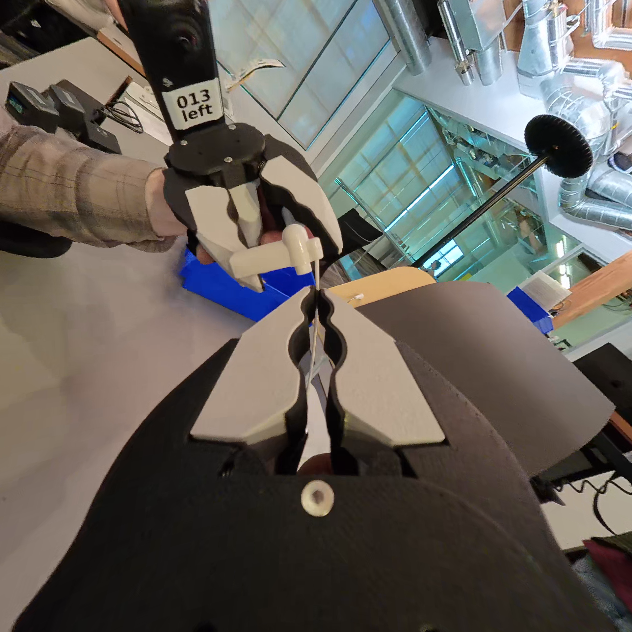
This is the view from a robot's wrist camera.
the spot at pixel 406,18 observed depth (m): 3.45
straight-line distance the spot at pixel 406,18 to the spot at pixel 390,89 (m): 0.88
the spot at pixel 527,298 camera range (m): 1.36
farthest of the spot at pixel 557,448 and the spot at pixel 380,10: spot at pixel 380,10
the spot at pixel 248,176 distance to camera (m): 0.20
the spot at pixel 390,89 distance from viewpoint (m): 4.32
